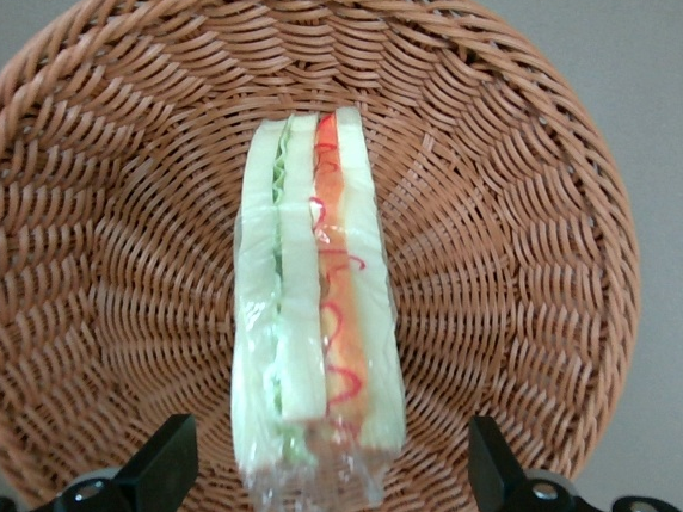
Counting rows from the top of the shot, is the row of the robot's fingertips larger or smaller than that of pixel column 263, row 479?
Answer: smaller
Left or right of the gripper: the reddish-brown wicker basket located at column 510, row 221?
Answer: right
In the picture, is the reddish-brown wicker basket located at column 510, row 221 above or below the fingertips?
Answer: above
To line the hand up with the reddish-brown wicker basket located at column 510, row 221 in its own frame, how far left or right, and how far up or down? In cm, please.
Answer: right by 8.1, up by 6.7
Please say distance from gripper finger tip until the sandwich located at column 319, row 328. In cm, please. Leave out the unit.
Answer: 4.5
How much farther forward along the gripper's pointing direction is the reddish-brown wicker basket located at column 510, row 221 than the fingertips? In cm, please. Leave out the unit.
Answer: 7.6
